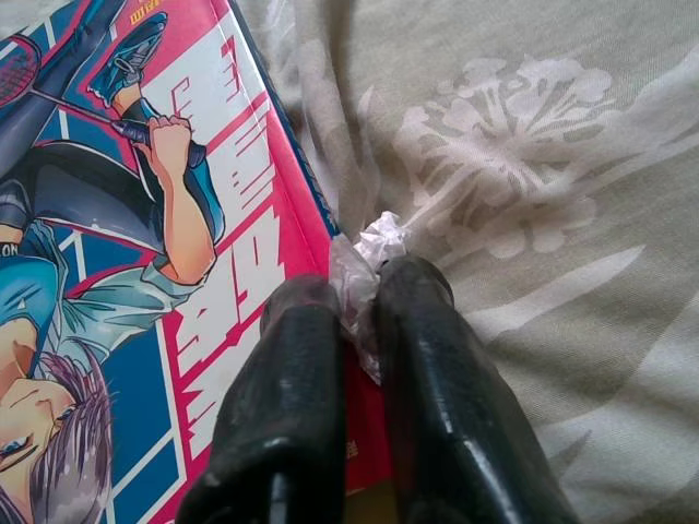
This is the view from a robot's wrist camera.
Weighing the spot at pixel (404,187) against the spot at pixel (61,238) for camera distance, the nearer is the spot at pixel (404,187).
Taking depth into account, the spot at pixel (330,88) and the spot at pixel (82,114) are 3.5 inches apart.
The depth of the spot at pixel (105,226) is 5.1 inches.
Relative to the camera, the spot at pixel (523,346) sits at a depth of 3.6 inches.
